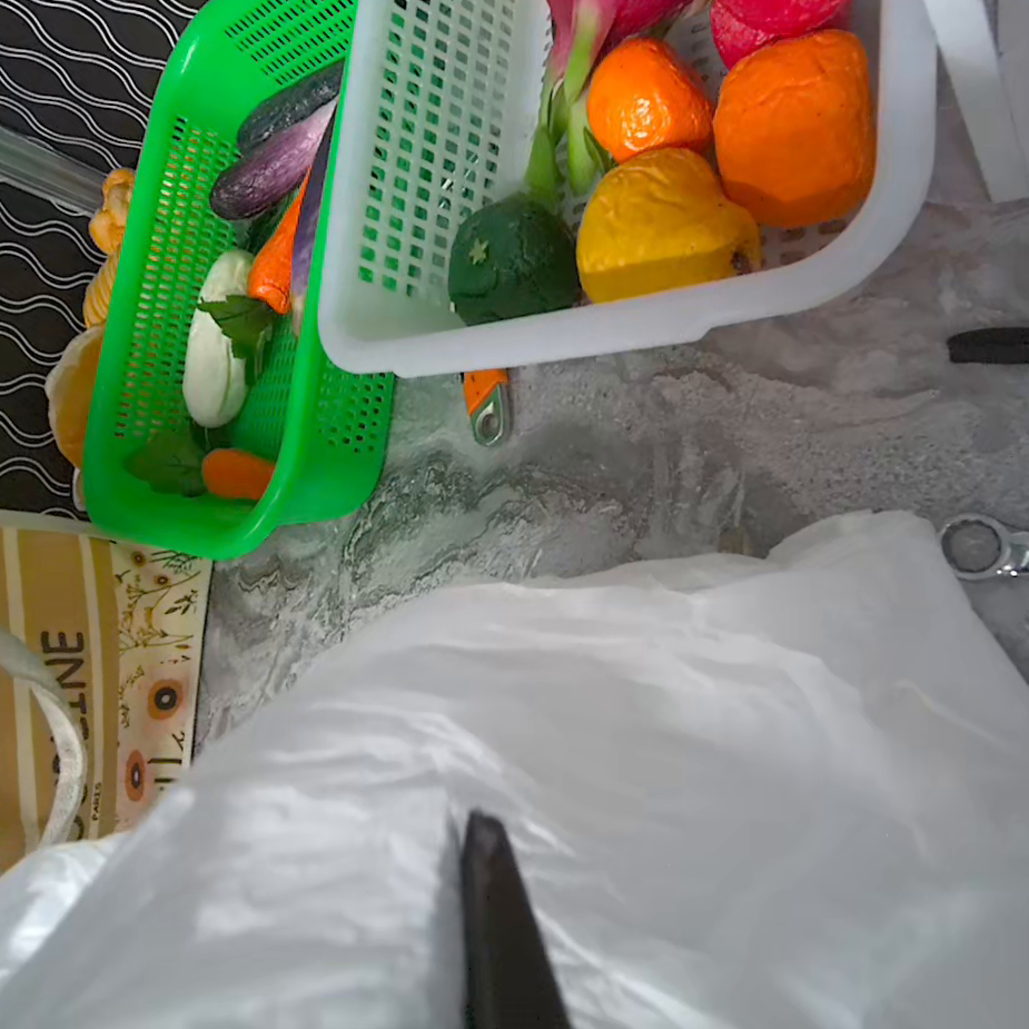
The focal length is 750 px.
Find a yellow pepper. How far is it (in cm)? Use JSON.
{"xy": [668, 235], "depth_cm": 27.9}
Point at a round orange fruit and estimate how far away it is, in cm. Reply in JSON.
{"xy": [793, 109], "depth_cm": 26.2}
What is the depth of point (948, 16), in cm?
19.1
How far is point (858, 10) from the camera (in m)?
0.266
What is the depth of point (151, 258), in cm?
57.9
